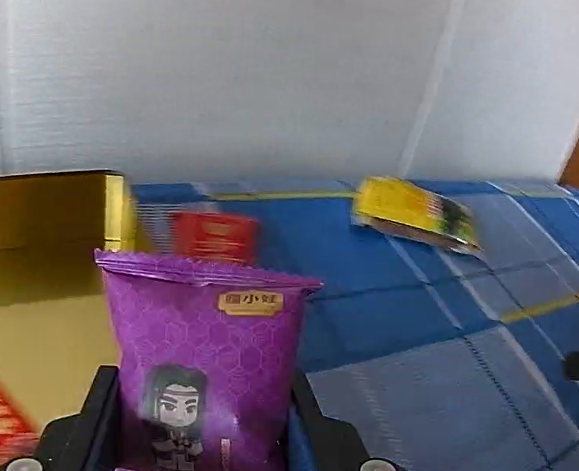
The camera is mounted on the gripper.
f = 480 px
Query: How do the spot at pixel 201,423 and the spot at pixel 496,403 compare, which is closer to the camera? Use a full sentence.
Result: Comparing how far the spot at pixel 201,423 and the spot at pixel 496,403 are from the camera, the nearer is the spot at pixel 201,423.
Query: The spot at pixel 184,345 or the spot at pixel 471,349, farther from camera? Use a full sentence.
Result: Between the spot at pixel 184,345 and the spot at pixel 471,349, the more distant from the lens is the spot at pixel 471,349.
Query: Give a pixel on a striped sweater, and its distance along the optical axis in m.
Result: No striped sweater in view, so I can't say.
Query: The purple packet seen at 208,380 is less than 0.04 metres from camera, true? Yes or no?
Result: No.
